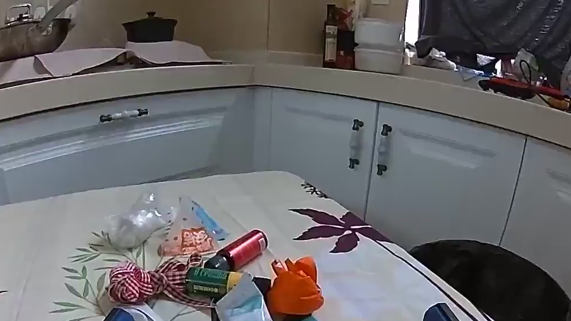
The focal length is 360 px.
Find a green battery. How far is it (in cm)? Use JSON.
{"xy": [213, 278], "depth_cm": 28.4}
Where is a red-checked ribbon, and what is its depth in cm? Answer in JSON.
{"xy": [141, 281], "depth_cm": 26.4}
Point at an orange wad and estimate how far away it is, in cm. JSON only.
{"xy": [296, 288], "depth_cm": 25.7}
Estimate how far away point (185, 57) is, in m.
0.91
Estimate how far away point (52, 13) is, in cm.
59.2
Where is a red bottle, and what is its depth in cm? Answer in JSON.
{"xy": [242, 249], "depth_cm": 33.0}
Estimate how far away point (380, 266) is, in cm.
34.4
